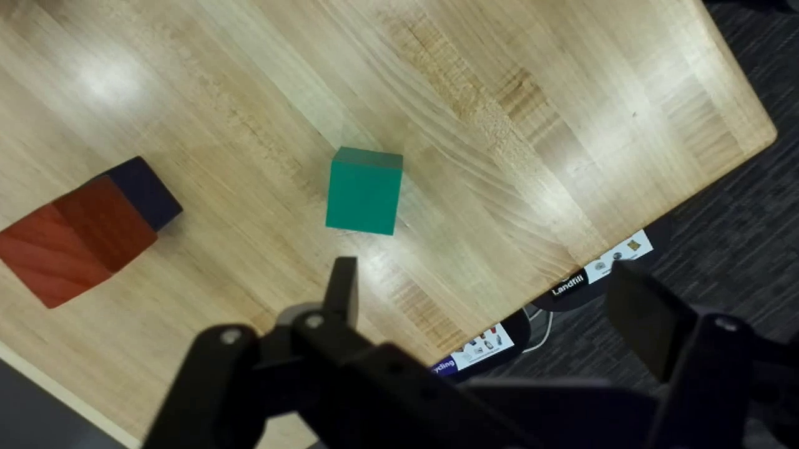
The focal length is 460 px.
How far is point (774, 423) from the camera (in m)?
0.113
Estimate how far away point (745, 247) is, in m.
1.402
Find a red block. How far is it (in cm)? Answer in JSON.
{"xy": [68, 244], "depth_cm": 24.3}
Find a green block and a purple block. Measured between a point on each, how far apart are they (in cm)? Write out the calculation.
Green block: at (364, 193), depth ≈ 28.2 cm
Purple block: at (147, 191), depth ≈ 31.5 cm
Gap across the image ≈ 15.2 cm
Depth gap = 31.5 − 28.2 = 3.3 cm
Straight-line distance = √(gap across the image² + depth gap²) = √(15.2² + 3.3²) = 15.6 cm
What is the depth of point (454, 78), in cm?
29.8
